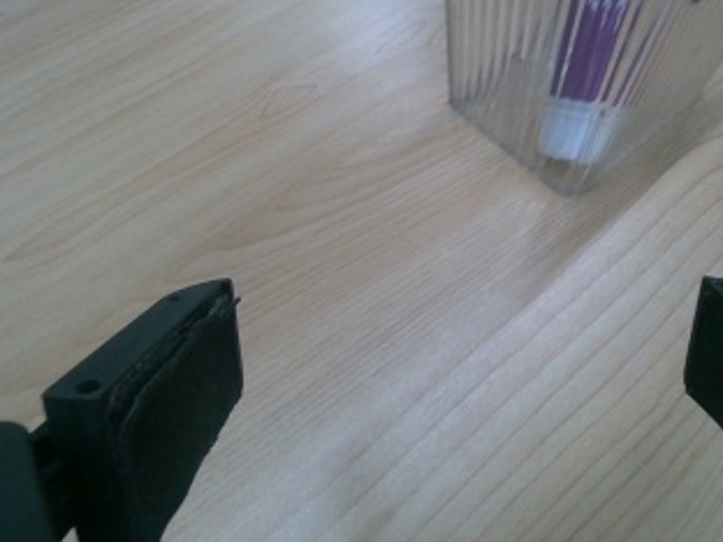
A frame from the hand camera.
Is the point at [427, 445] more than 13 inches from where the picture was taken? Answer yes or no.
No
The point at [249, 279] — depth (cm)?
21.1 centimeters
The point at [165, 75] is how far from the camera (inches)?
10.7 inches
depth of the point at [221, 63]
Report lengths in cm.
27.1 centimeters
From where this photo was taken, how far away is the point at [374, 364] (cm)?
18.8 centimeters
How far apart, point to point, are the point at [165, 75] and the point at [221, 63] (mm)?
29 millimeters
